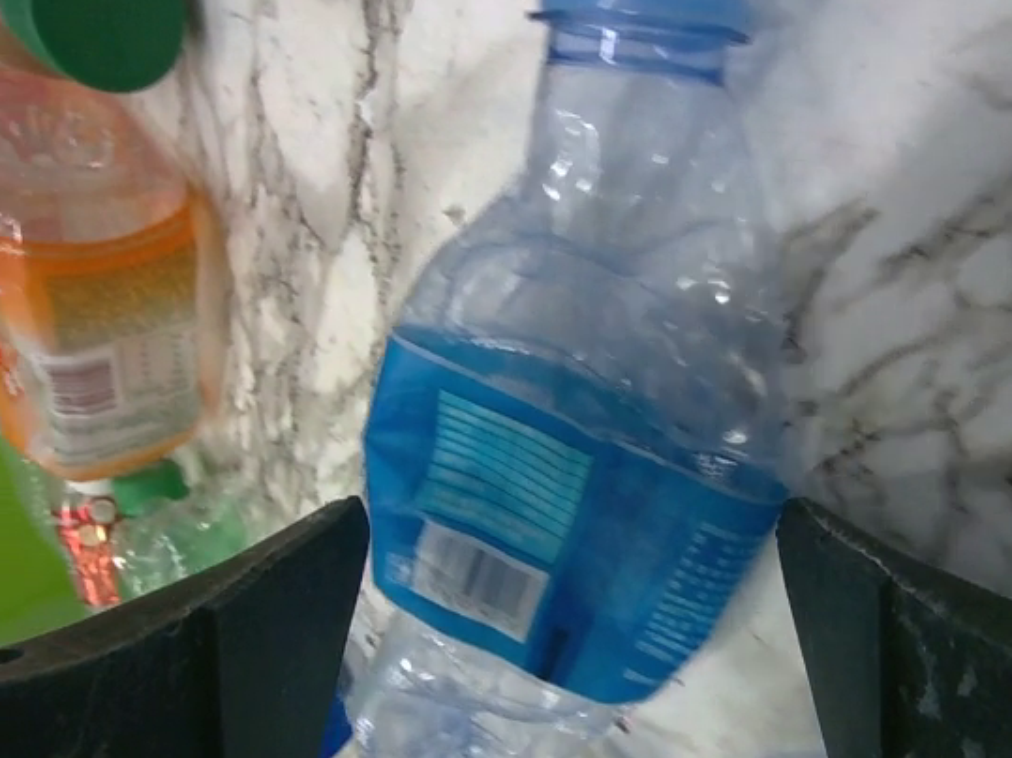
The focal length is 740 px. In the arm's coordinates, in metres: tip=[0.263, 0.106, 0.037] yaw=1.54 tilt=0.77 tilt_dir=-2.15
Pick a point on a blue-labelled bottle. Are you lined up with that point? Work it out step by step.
Blue-labelled bottle: at (577, 490)
Where the gripper would land if lowered straight down: (572, 518)
Error right in the image ≈ 0.011 m
Error up in the image ≈ 0.017 m
Image right, in the arm's axes = (cos(yaw), sin(yaw)) = (cos(1.54), sin(1.54)) = (0.031, 1.000)
Image up, in the arm's axes = (-sin(yaw), cos(yaw)) = (-1.000, 0.031)
Move = error right × image right + error up × image up = 0.011 × (0.031, 1.000) + 0.017 × (-1.000, 0.031) = (-0.017, 0.012) m
Goal = tip + move = (0.263, 0.106) + (-0.017, 0.012) = (0.246, 0.118) m
Length of the move = √((-0.017)² + 0.012²) = 0.021 m
Lined up (within 0.02 m)? 0.021 ≥ 0.02, so no
